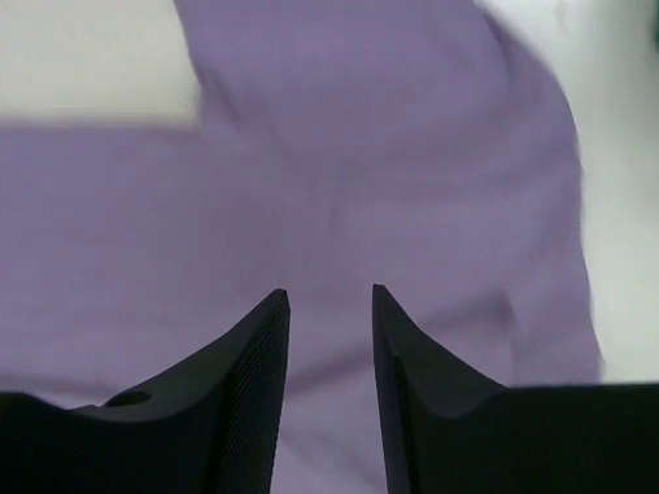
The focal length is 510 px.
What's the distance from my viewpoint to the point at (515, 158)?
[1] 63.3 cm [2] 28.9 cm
[2] 28.9 cm
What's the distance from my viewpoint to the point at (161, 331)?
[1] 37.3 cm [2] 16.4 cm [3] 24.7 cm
[1] 37.3 cm
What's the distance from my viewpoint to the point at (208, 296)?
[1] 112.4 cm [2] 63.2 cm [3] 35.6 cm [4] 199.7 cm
[3] 35.6 cm
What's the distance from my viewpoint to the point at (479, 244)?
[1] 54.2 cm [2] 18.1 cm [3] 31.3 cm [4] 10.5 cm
[3] 31.3 cm
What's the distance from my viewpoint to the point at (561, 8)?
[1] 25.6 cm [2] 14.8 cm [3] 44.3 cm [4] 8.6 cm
[1] 25.6 cm
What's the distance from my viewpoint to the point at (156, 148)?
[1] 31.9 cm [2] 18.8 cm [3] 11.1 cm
[1] 31.9 cm
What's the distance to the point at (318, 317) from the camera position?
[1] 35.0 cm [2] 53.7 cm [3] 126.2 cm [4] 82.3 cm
[1] 35.0 cm
